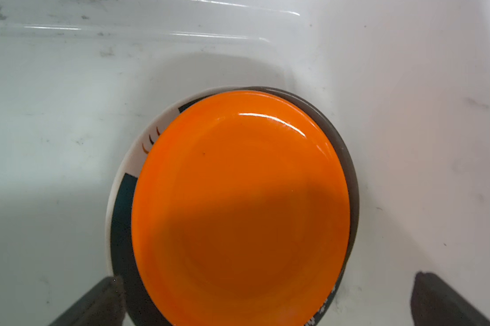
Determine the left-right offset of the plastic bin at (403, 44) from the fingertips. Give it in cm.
It comes to 9.0 cm to the right.

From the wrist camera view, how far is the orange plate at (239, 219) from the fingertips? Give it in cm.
Close to 10.8 cm.

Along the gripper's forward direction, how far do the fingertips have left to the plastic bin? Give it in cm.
Around 14.0 cm to go.

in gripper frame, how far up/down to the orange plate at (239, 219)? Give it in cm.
Move 5.7 cm down.

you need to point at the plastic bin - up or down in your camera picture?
Up, toward the plastic bin.

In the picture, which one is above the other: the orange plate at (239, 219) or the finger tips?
The orange plate at (239, 219) appears above the finger tips in the picture.

